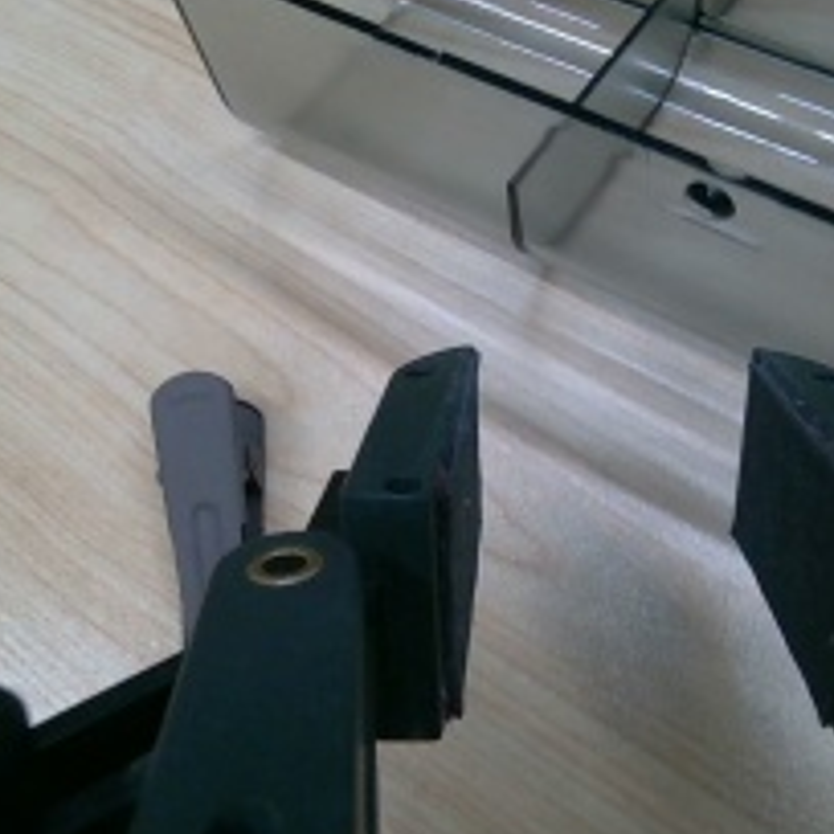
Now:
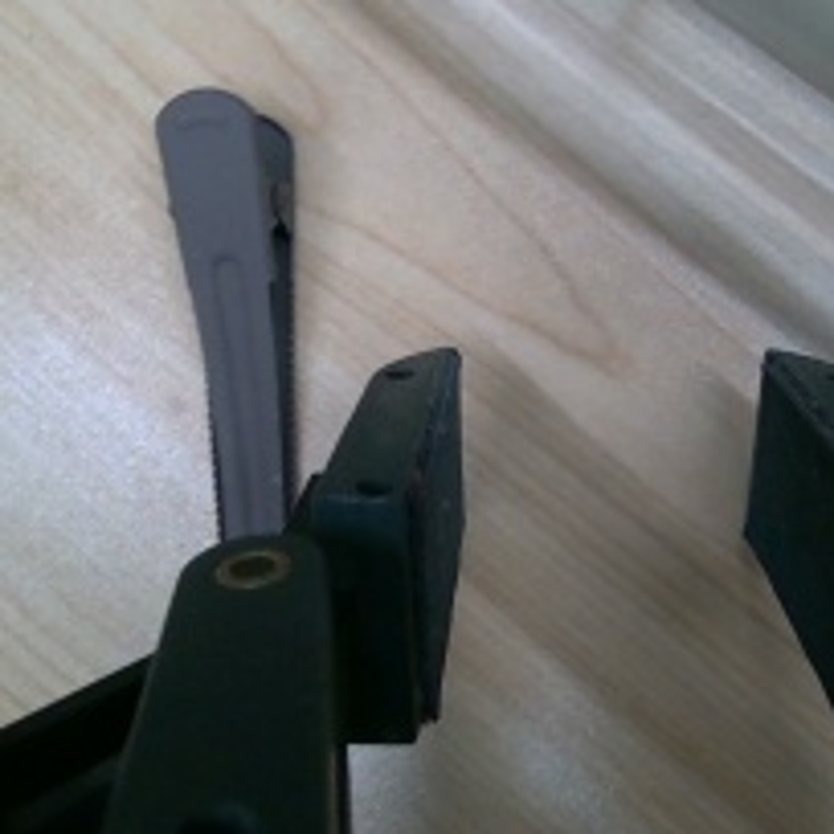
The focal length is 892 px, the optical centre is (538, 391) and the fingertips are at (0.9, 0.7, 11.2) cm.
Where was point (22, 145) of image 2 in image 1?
[34, 444]
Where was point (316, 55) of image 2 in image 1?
[284, 353]
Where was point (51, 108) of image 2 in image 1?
[61, 413]
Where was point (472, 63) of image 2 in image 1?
[410, 346]
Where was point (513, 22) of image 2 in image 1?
[441, 314]
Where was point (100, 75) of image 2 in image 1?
[105, 385]
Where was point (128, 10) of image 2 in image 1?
[132, 335]
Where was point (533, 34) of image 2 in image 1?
[458, 321]
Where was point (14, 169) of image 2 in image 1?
[25, 464]
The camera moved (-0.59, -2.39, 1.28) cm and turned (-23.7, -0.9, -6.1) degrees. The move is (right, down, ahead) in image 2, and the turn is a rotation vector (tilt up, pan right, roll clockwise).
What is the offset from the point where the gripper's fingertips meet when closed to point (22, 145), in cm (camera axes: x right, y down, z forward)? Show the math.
Same point in image 1: (34, 444)
Lens distortion: small
With the camera's turn undone = (34, 444) rotated by (23.7, 0.9, 6.1) degrees = (32, 4)
Disparity in y = 4 - 145 = -141 px
Pixels from centre = 4 - 391 = -387 px
Depth = (focal length * move down - pixels from centre * move ahead) / disparity = (892 * (-2.39) - (-387) * 1.28) / (-141) = (-2131.88 - (-495.36)) / (-141) = -1636.52 / (-141) = 11.6 cm
Right of the camera = (x - centre x) * depth / focal length = (22 - 538) * 11.6 / 892 = -6.7 cm
Down from the camera = (y - centre y) * depth / focal length = (145 - 391) * 11.6 / 892 = -3.2 cm
From the fingertips = (right, down, depth) - fingertips = (-6.7, -3.2, 11.6) - (0.9, 0.7, 11.2) = (-7.6, -3.9, 0.4) cm
If I closed now, would that point be between the fingertips? no
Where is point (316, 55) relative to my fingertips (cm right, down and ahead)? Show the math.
Same point in image 1: (284, 353)
Lens distortion: small
With the camera's turn undone = (284, 353) rotated by (23.7, 0.9, 6.1) degrees = (297, -76)
Disparity in y = -76 - 55 = -131 px
Pixels from centre = -76 - 391 = -467 px
Depth = (focal length * move down - pixels from centre * move ahead) / disparity = (892 * (-2.39) - (-467) * 1.28) / (-131) = (-2131.88 - (-597.76)) / (-131) = -1534.12 / (-131) = 11.7 cm
Right of the camera = (x - centre x) * depth / focal length = (316 - 538) * 11.7 / 892 = -2.9 cm
Down from the camera = (y - centre y) * depth / focal length = (55 - 391) * 11.7 / 892 = -4.4 cm
From the fingertips = (right, down, depth) - fingertips = (-2.9, -4.4, 11.7) - (0.9, 0.7, 11.2) = (-3.8, -5.1, 0.5) cm
If I closed now, would that point be between the fingertips? no
